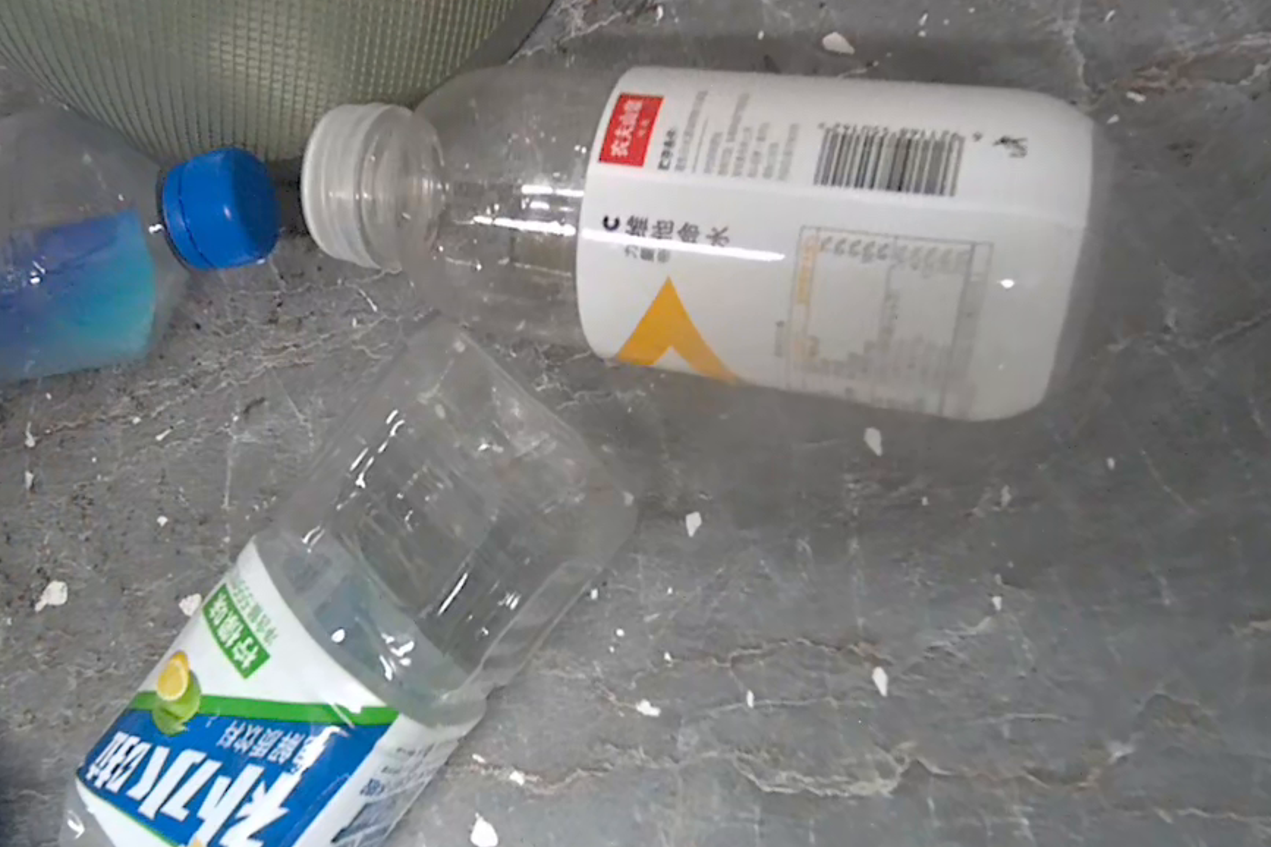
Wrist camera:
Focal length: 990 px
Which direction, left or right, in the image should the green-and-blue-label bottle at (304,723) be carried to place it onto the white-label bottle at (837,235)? right
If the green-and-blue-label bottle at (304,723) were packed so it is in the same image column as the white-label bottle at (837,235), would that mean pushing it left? no
